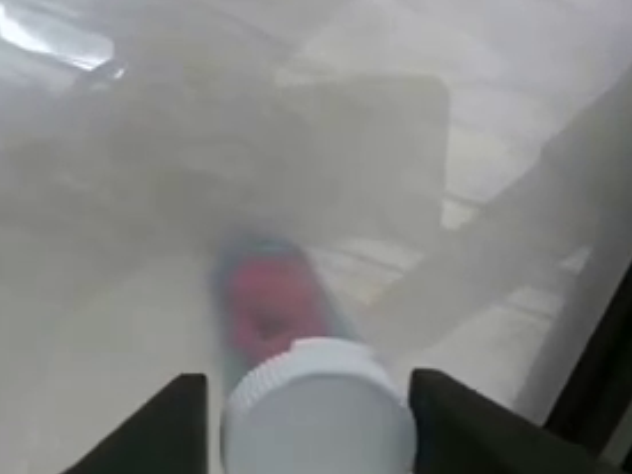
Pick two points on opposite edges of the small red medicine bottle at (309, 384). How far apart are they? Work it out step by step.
True size ≈ 2.2 cm
Opposite edges: (230, 388), (390, 380)
Size in pixels = √((390 - 230)² + (388 - 380)²) = 160 px
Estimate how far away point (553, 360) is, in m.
0.166
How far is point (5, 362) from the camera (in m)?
0.165
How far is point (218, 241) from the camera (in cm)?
15.5
